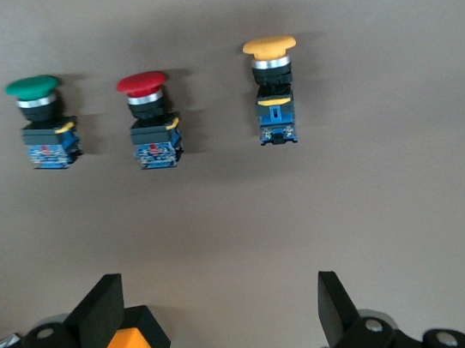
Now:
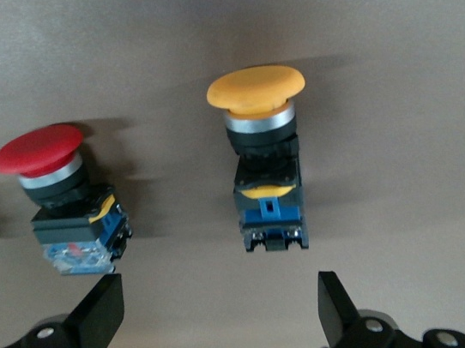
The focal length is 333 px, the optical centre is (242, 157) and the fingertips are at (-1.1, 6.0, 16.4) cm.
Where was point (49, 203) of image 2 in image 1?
[143, 115]
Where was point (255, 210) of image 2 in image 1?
[267, 116]
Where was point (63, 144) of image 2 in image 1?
[154, 79]
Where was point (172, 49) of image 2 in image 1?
[220, 26]
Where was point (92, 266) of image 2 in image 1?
[162, 161]
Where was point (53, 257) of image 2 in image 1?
[139, 155]
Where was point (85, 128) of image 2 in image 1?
[164, 74]
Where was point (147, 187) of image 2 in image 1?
[198, 115]
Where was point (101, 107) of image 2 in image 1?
[175, 62]
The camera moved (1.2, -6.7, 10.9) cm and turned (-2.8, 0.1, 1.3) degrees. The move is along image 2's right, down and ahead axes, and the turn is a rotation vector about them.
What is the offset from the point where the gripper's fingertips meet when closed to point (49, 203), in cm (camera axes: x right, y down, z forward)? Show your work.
In image 1: (143, 115)
Lens distortion: small
Without the rotation = (143, 115) rotated by (2.8, -0.1, -1.3) degrees = (141, 101)
Shift in y = 101 - 203 = -102 px
Pixels from centre = 101 - 157 = -56 px
Depth = (focal length * move down - pixels from centre * move ahead) / shift = (333 * (-6.7) - (-56) * 10.9) / (-102) = (-2231.1 - (-610.4)) / (-102) = -1620.7 / (-102) = 15.9 cm
Right of the camera = (x - centre x) * depth / focal length = (49 - 242) * 15.9 / 333 = -9.2 cm
Down from the camera = (y - centre y) * depth / focal length = (203 - 157) * 15.9 / 333 = 2.2 cm
From the fingertips = (right, down, depth) - fingertips = (-9.2, 2.2, 15.9) - (-1.1, 6.0, 16.4) = (-8.1, -3.8, -0.5) cm
Between the fingers? no
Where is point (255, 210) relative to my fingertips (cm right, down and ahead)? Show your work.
In image 1: (267, 116)
Lens distortion: small
Without the rotation = (267, 116) rotated by (2.8, -0.1, -1.3) degrees = (265, 99)
Shift in y = 99 - 210 = -111 px
Pixels from centre = 99 - 157 = -58 px
Depth = (focal length * move down - pixels from centre * move ahead) / shift = (333 * (-6.7) - (-58) * 10.9) / (-111) = (-2231.1 - (-632.2)) / (-111) = -1598.9 / (-111) = 14.4 cm
Right of the camera = (x - centre x) * depth / focal length = (255 - 242) * 14.4 / 333 = 0.6 cm
Down from the camera = (y - centre y) * depth / focal length = (210 - 157) * 14.4 / 333 = 2.3 cm
From the fingertips = (right, down, depth) - fingertips = (0.6, 2.3, 14.4) - (-1.1, 6.0, 16.4) = (1.7, -3.7, -2.0) cm
Between the fingers? no
